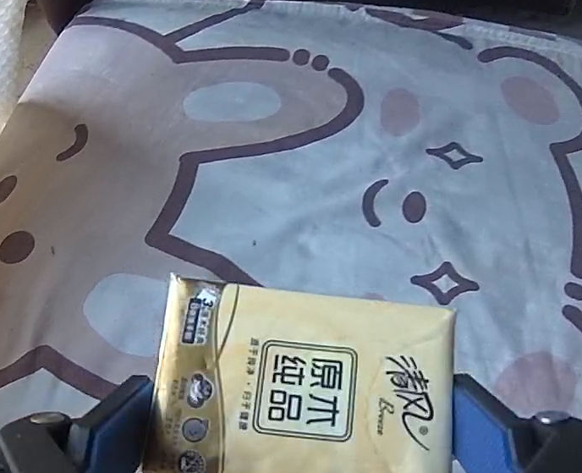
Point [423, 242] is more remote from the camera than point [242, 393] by 220 mm.
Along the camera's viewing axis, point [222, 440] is 135 mm out.
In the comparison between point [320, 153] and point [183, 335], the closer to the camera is point [183, 335].
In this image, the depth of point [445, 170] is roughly 394 mm.
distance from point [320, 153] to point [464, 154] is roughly 97 mm
